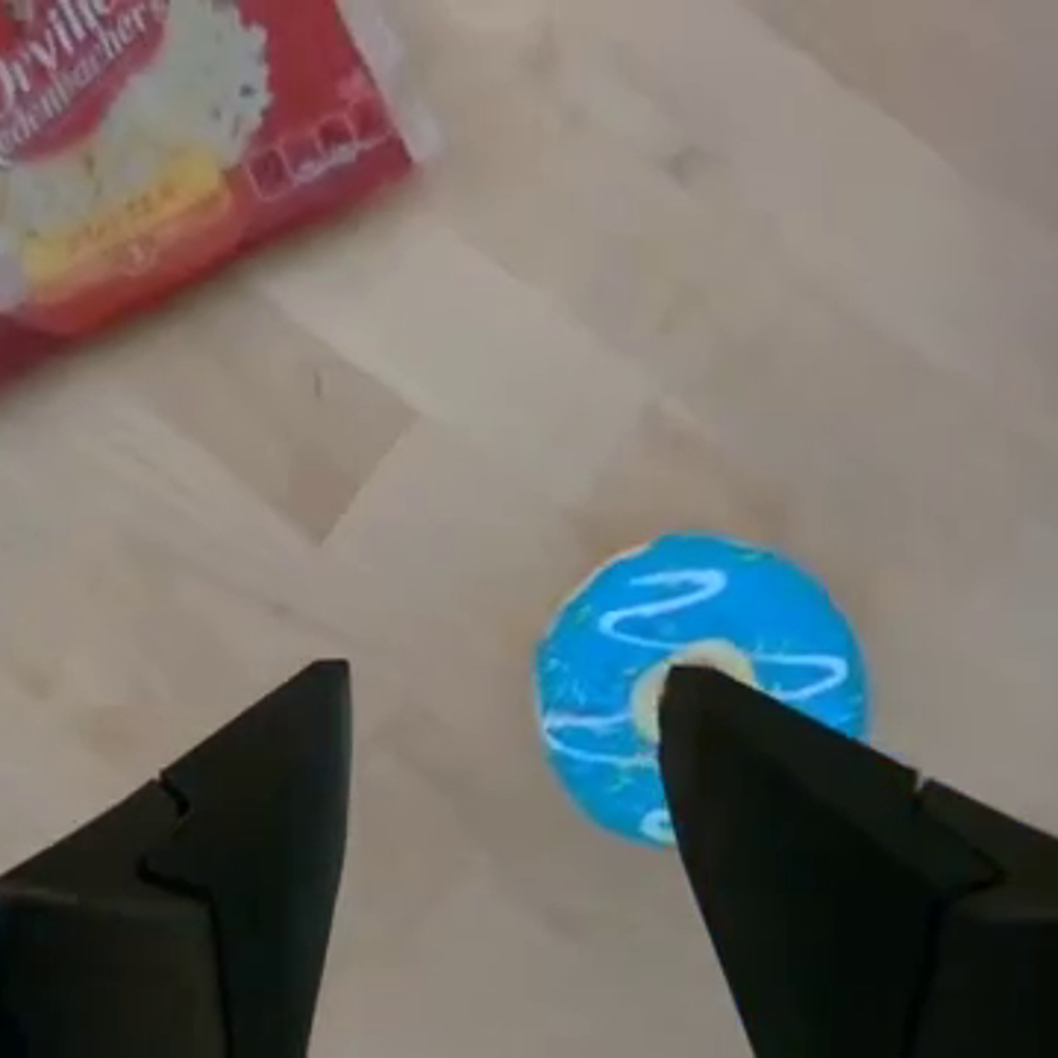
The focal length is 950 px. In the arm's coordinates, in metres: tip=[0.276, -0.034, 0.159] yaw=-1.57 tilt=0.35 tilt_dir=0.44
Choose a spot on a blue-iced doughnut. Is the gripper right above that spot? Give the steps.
Blue-iced doughnut: pixel (636, 636)
Spot straight below the gripper: (539, 576)
Error right in the picture ≈ 0.025 m
Error up in the picture ≈ -0.013 m
Picture right, in the arm's axes = (cos(yaw), sin(yaw)) = (cos(-1.57), sin(-1.57)) = (0.001, -1.000)
Picture up, in the arm's axes = (-sin(yaw), cos(yaw)) = (1.000, 0.001)
Move = error right × picture right + error up × picture up = 0.025 × (0.001, -1.000) + (-0.013) × (1.000, 0.001) = (-0.013, -0.025) m
Target = tip + move = (0.276, -0.034) + (-0.013, -0.025) = (0.263, -0.059) m
Length of the move = √((-0.013)² + (-0.025)²) = 0.028 m
Lined up (within 0.02 m)? 0.028 ≥ 0.02, so no
